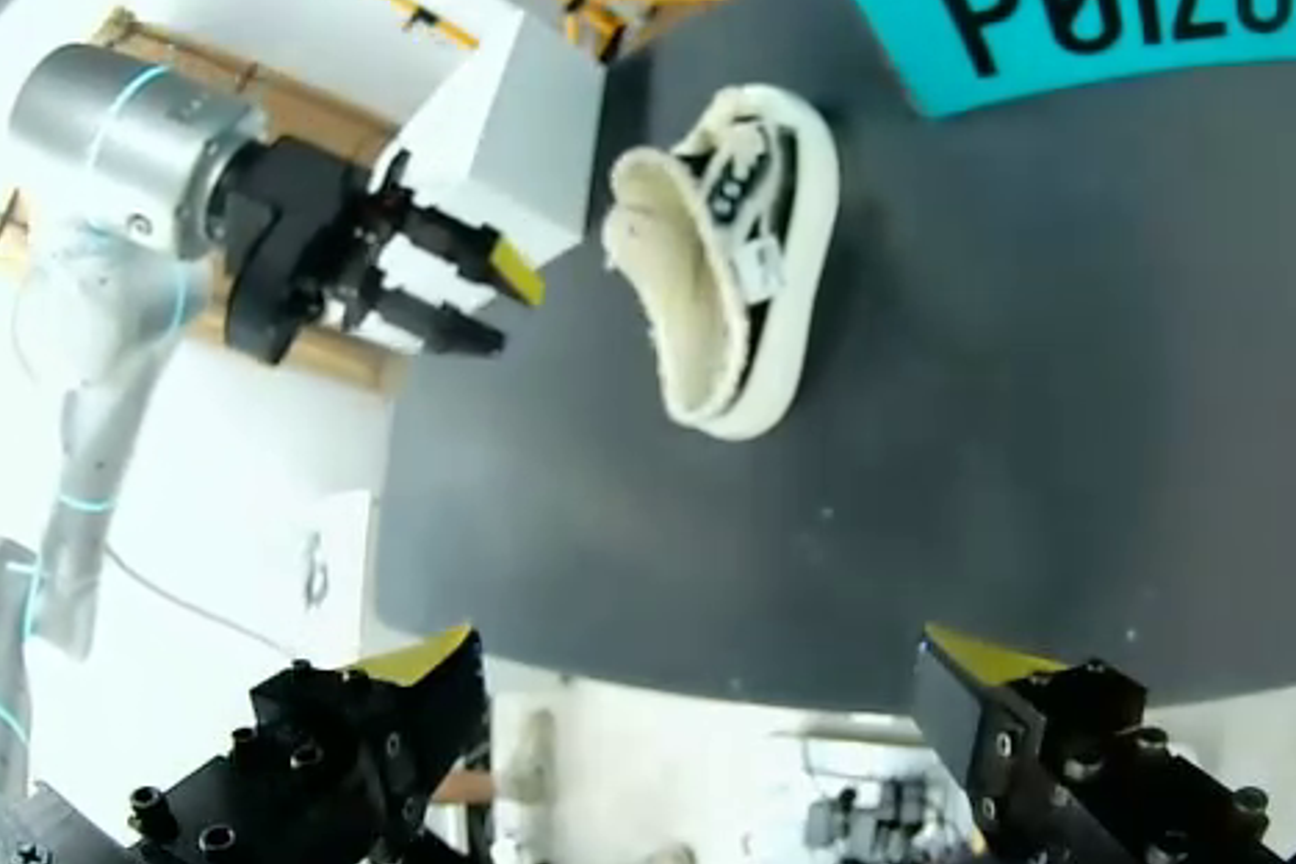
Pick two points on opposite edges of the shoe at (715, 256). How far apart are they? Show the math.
Physical size ~ 14.3 cm
Edge pixels: (602, 232), (822, 279)
Apparent size = sqrt((822 - 602)**2 + (279 - 232)**2) = 225 px
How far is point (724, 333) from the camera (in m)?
0.374
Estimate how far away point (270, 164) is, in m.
0.216
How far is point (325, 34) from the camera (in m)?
1.325
